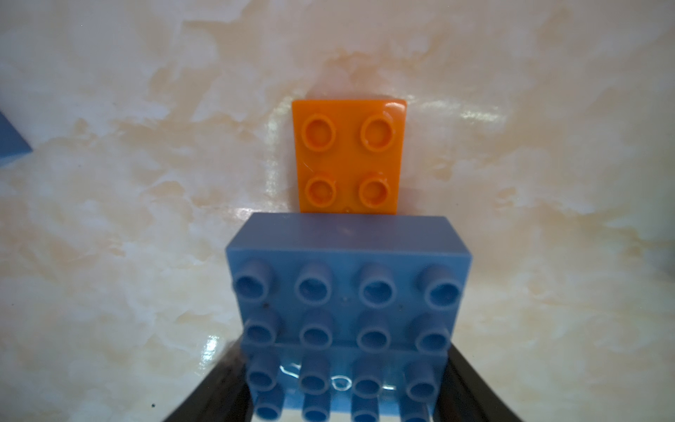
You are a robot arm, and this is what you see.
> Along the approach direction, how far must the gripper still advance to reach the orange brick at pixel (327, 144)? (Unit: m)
0.009 meters.
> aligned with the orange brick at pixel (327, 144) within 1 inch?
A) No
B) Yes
A
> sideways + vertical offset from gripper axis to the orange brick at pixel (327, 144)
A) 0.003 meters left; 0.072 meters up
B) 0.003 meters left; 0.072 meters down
A
